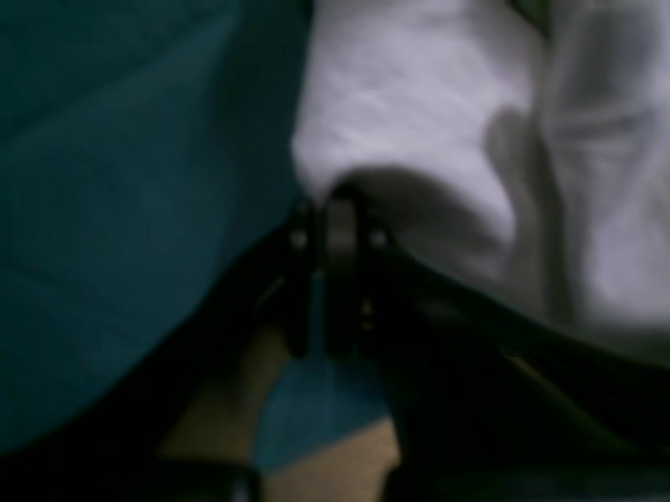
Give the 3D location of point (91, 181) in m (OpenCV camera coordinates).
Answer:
(-0.104, -0.029, 0.160)

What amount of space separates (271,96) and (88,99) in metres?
0.08

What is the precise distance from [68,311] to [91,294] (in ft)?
0.04

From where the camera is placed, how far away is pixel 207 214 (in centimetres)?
16.3

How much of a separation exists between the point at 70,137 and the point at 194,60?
0.06 meters

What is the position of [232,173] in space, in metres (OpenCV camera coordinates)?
(-0.044, -0.033, 0.163)

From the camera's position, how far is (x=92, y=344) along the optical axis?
0.17 metres

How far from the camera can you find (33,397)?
0.17 meters

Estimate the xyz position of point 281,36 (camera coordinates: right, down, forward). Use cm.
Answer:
(-2.2, -8.9, 15.7)

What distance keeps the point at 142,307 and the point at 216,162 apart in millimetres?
72

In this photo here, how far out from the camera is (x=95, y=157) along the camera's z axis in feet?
0.52

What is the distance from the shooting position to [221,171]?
0.16 metres

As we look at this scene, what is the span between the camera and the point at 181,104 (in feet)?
0.51

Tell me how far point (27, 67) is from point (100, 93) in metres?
0.03

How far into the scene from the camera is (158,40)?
156mm

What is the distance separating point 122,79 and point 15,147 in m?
0.06

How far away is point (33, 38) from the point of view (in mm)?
153

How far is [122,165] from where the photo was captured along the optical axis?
16.0 centimetres
